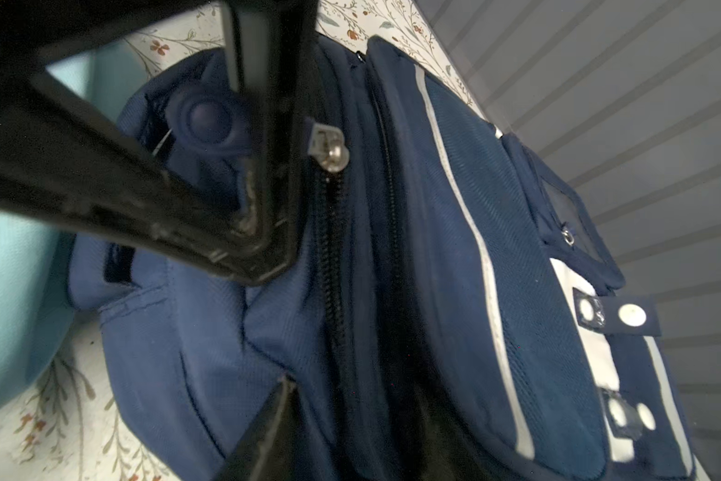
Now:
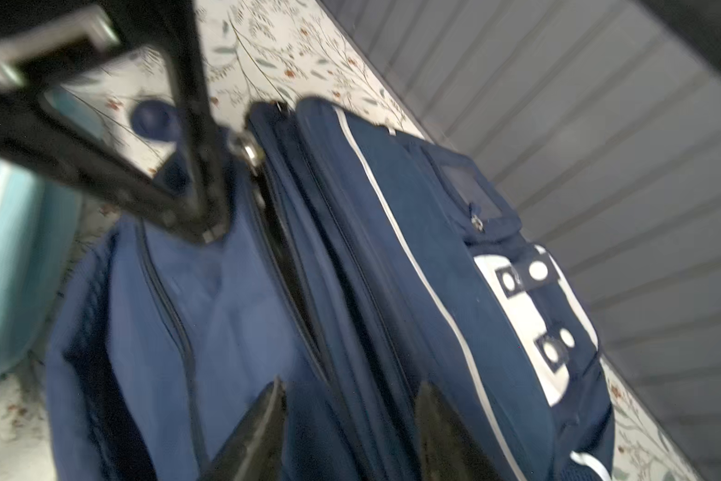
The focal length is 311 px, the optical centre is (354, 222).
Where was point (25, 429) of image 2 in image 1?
[42, 448]
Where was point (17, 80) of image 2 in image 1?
moved
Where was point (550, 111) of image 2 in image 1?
[651, 120]
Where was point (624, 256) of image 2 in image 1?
[708, 299]
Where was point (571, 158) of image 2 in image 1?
[666, 178]
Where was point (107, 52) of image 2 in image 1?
moved
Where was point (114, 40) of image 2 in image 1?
moved
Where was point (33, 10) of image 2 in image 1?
moved
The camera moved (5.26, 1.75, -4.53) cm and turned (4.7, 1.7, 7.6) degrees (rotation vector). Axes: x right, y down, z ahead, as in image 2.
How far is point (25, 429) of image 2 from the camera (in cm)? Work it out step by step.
Same point in image 1: (42, 448)
Lens distortion: small, but non-square pixels can throw off triangulation
Depth by eye ≈ 17.5 cm
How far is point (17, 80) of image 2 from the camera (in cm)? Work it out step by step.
Same point in image 1: it moved, so can't triangulate
Depth by eye ≈ 6.8 cm
